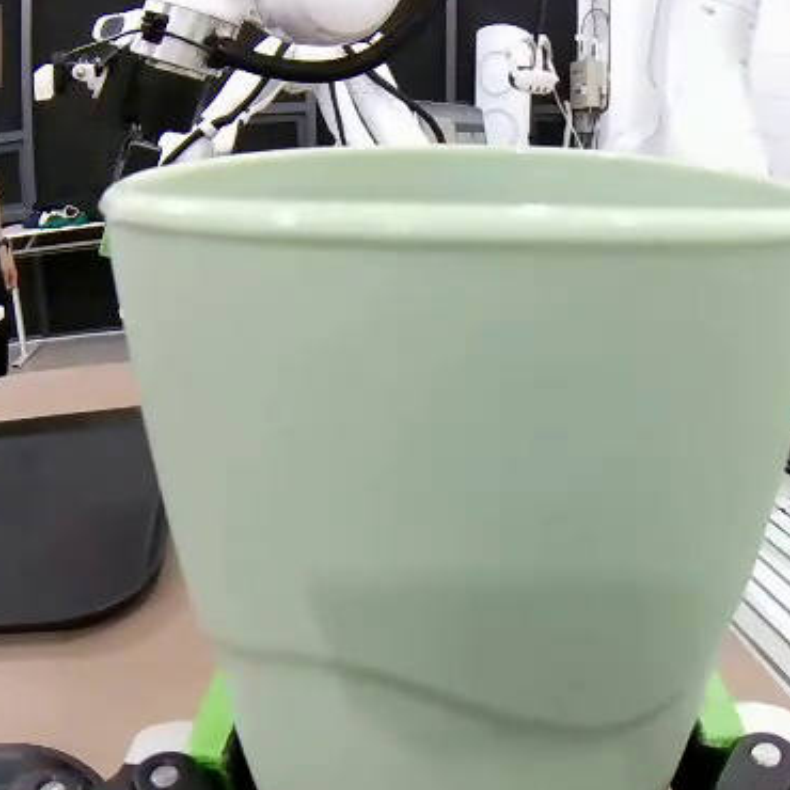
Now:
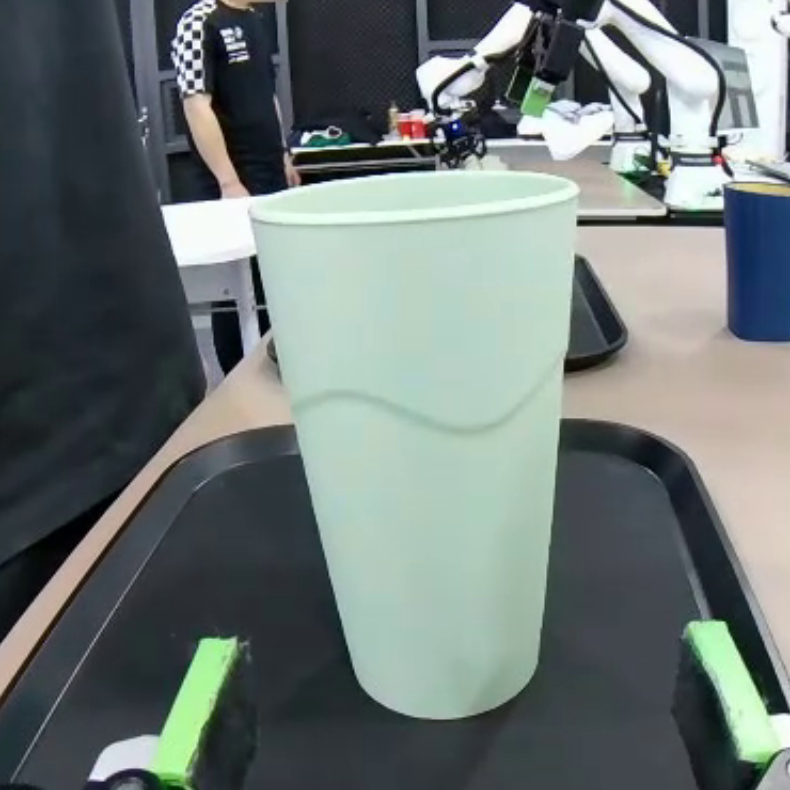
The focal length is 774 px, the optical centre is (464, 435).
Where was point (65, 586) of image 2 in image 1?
out of view
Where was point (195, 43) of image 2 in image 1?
out of view
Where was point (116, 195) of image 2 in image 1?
out of view
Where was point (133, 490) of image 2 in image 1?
out of view
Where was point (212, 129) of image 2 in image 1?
out of view
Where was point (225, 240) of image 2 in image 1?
out of view
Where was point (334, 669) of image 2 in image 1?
out of view
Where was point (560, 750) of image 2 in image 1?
out of view
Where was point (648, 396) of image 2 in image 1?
[150, 673]
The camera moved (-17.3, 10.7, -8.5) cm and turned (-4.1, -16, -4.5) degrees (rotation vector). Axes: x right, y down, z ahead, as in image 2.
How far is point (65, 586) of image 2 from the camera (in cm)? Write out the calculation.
Same point in image 1: out of view, so can't triangulate
Depth ≈ 29.0 cm
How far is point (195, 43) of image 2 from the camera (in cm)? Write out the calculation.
Same point in image 1: out of view, so can't triangulate
Depth ≈ 193.0 cm
